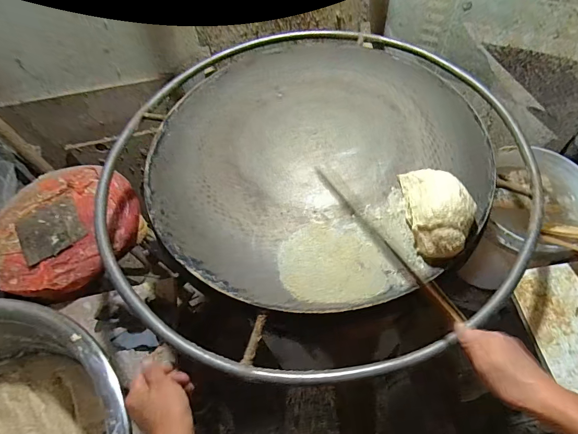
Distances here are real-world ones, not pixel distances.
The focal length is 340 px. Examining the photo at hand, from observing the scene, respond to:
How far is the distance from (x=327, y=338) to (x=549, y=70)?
0.95 metres

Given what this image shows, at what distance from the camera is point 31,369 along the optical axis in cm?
65.6

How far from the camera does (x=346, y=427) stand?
114.6cm

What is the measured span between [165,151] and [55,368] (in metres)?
0.45

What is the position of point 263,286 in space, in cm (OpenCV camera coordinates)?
(-3.5, 10.2, 50.6)

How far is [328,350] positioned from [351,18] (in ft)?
3.27

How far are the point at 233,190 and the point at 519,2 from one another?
0.79 meters

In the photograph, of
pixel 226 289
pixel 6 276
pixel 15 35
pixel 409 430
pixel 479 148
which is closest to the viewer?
pixel 226 289

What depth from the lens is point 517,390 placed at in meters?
0.34

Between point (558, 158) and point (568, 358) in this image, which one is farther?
point (558, 158)

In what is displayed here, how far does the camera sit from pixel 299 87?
2.423 feet

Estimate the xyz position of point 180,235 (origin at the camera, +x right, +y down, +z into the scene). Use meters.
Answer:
(-0.174, 0.029, 0.575)

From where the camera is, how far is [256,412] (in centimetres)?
121.5

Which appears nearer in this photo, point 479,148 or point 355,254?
point 355,254

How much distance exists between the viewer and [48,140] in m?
1.14

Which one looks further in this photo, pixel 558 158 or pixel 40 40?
pixel 40 40

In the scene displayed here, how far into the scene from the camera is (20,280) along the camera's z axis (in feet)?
2.46

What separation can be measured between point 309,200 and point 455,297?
67.5 cm

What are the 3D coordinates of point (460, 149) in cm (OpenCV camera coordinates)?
(32.0, -12.6, 60.2)

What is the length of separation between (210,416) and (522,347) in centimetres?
112.2

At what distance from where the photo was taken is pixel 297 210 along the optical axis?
0.57m

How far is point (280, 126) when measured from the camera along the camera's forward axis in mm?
675

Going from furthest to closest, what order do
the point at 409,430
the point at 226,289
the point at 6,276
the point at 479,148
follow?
1. the point at 409,430
2. the point at 6,276
3. the point at 479,148
4. the point at 226,289
